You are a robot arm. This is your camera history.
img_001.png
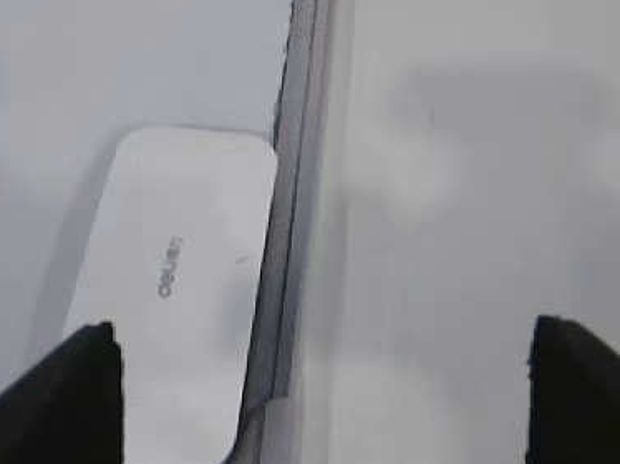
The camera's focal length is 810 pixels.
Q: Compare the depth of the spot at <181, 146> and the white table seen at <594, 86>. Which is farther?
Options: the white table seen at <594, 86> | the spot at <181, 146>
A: the white table seen at <594, 86>
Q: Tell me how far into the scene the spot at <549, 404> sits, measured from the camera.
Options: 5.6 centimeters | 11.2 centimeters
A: 11.2 centimeters
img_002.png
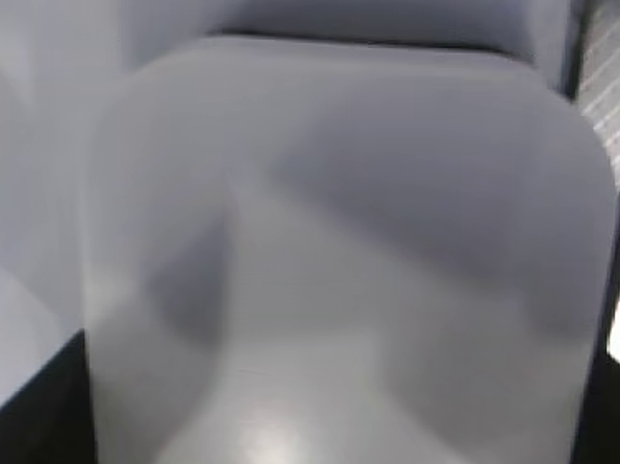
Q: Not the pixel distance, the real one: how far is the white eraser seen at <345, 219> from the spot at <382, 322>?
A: 1.4 centimeters
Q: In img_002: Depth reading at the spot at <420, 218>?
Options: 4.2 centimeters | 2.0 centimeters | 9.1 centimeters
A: 9.1 centimeters
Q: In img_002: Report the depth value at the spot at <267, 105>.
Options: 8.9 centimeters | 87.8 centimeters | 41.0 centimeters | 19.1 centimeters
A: 8.9 centimeters
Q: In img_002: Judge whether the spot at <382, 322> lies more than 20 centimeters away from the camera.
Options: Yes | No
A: No
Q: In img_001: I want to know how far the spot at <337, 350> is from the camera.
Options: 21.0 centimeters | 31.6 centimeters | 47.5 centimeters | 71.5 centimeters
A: 31.6 centimeters
